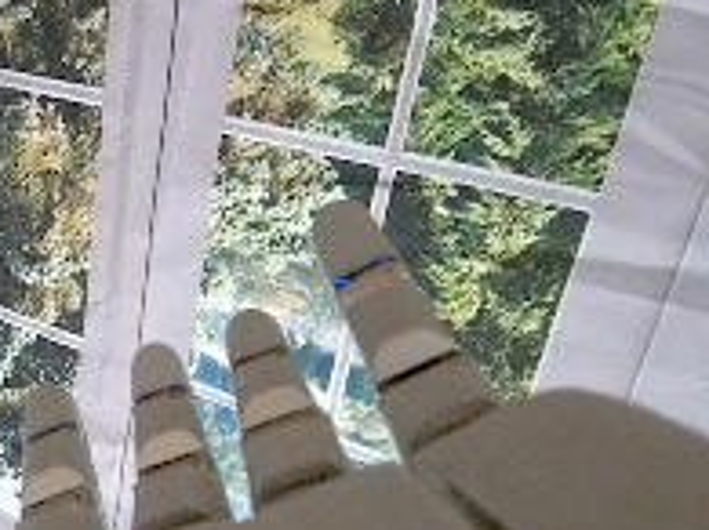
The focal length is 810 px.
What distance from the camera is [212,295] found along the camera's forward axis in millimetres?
629

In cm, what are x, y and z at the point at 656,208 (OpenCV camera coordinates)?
(15.6, -2.7, 55.3)

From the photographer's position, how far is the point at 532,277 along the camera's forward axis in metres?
0.575

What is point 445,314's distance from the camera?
59.0cm

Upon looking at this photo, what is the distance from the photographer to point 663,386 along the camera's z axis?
57.1 centimetres

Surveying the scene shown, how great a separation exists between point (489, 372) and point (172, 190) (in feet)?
0.806

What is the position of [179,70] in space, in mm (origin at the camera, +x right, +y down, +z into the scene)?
(-125, -130, 589)

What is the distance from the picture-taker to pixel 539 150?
0.559 meters

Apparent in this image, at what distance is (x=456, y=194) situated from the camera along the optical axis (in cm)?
57.3

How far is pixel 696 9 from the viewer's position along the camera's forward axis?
529 millimetres

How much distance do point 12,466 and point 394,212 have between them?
42.5cm

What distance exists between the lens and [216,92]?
0.588 m

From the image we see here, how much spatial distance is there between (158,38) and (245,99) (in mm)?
78

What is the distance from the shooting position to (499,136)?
561 mm

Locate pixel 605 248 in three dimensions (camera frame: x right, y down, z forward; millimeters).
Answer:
(134, -7, 563)

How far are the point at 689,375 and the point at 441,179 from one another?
17.2 centimetres

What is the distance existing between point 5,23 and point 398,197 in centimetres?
33.1

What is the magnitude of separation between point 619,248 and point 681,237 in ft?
0.095
